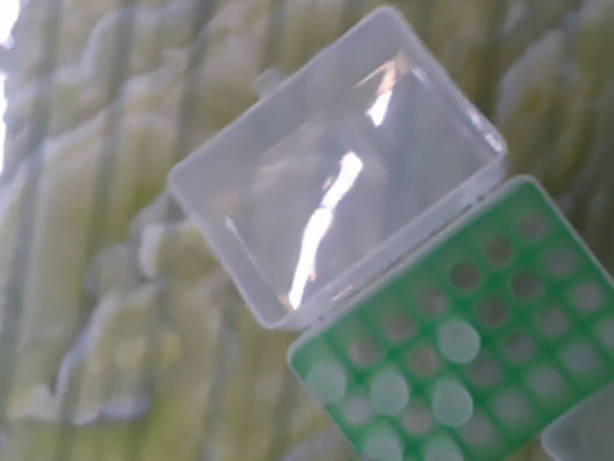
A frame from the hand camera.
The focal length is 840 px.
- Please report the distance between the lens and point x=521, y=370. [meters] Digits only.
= 0.326
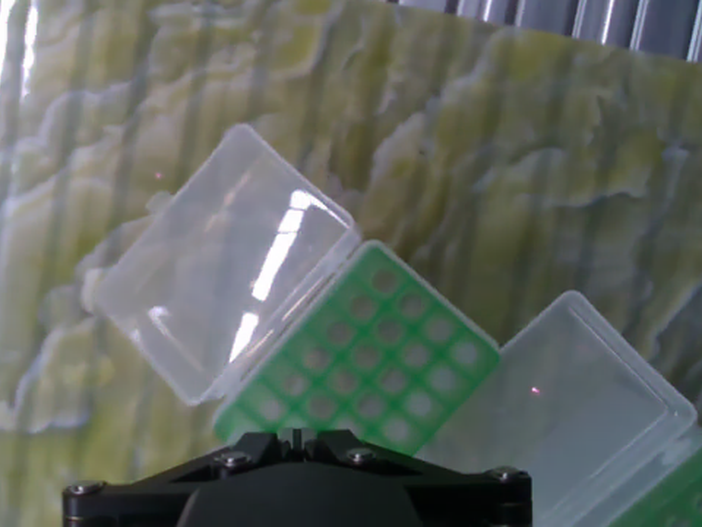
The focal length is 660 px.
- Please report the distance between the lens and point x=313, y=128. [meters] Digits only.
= 0.443
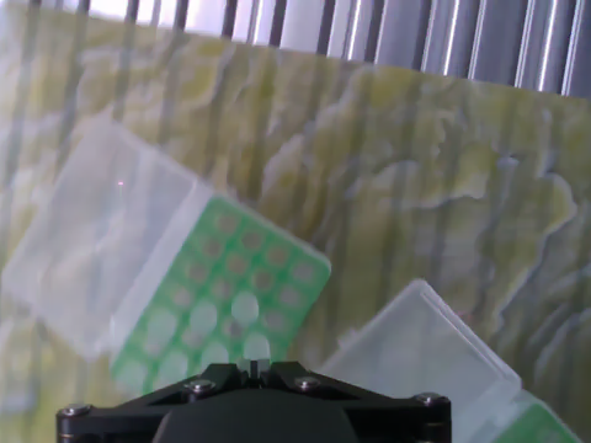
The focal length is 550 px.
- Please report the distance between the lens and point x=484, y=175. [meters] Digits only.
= 0.470
